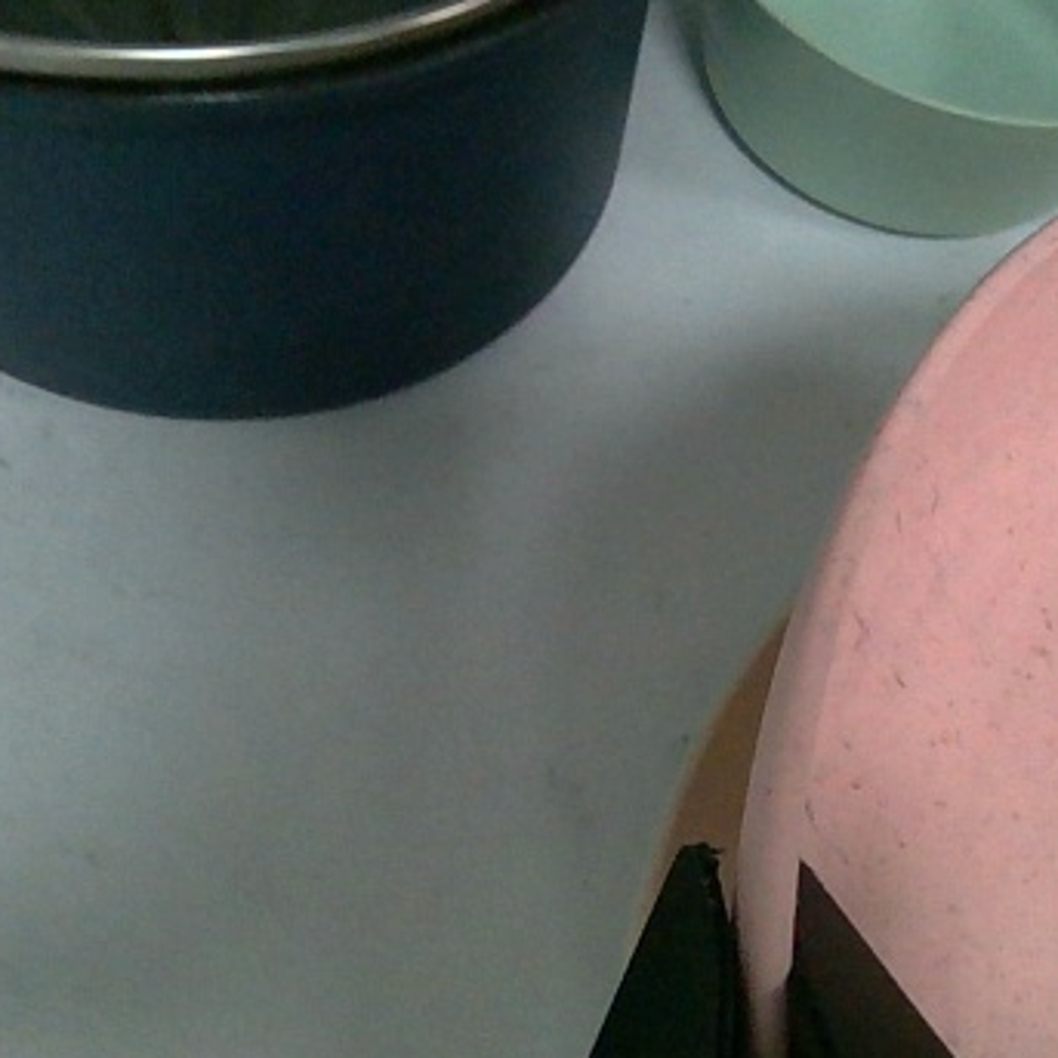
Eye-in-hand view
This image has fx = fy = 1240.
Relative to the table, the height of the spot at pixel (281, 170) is 0.072 m.
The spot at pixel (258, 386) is 0.015 m above the table.
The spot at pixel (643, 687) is 0.000 m above the table.
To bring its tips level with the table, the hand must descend 0.099 m.
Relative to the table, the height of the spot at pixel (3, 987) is 0.000 m.
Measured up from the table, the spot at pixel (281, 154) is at 0.075 m.
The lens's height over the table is 0.197 m.
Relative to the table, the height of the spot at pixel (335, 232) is 0.056 m.
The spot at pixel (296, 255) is 0.053 m above the table.
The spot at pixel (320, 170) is 0.071 m above the table.
